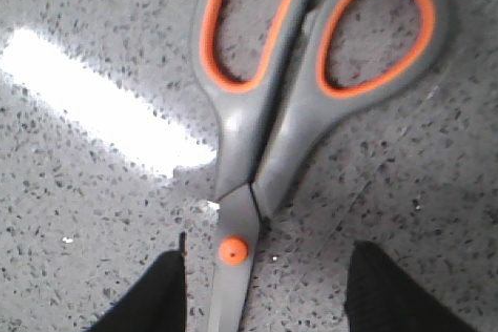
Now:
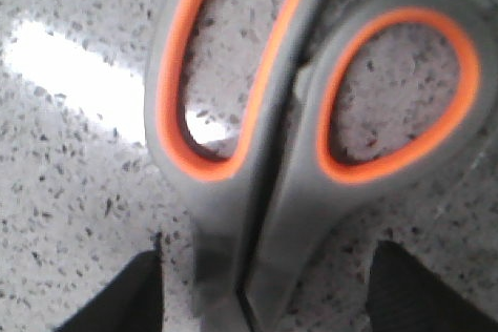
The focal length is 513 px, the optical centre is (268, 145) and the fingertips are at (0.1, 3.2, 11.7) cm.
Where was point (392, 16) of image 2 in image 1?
out of view
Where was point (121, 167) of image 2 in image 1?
[166, 86]
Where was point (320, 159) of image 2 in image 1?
[318, 79]
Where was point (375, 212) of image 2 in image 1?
[355, 129]
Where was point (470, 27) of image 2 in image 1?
out of view
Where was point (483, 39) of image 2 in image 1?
[440, 0]
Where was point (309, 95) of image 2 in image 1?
[314, 30]
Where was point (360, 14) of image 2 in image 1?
out of view
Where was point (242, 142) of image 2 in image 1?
[261, 65]
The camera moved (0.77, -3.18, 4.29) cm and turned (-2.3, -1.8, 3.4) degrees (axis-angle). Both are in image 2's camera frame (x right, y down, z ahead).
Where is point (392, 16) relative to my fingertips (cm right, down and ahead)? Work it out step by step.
In image 1: out of view, so can't triangulate
Depth ≈ 11.2 cm
Right of the camera = (x - centre x) * depth / focal length = (392 - 268) * 11.2 / 513 = 2.7 cm
Down from the camera = (y - centre y) * depth / focal length = (16 - 145) * 11.2 / 513 = -2.8 cm
Offset = (right, down, depth) - fingertips = (2.7, -2.8, 11.2) - (0.1, 3.2, 11.7) = (2.6, -6.0, -0.5) cm
Between the fingers? no
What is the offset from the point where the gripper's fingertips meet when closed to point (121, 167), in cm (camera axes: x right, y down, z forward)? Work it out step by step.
In image 1: (166, 86)
Lens distortion: small
With the camera's turn undone = (166, 86) rotated by (2.3, 1.8, -3.4) degrees = (178, 71)
Parallax in y = 71 - 167 = -96 px
Pixels from centre = 71 - 145 = -74 px
Depth = (focal length * move down - pixels from centre * move ahead) / parallax = (513 * (-3.18) - (-74) * 4.29) / (-96) = (-1631.34 - (-317.46)) / (-96) = -1313.88 / (-96) = 13.7 cm
Right of the camera = (x - centre x) * depth / focal length = (121 - 268) * 13.7 / 513 = -3.9 cm
Down from the camera = (y - centre y) * depth / focal length = (167 - 145) * 13.7 / 513 = 0.6 cm
Offset = (right, down, depth) - fingertips = (-3.9, 0.6, 13.7) - (0.1, 3.2, 11.7) = (-4.0, -2.6, 2.0) cm
Between the fingers? no
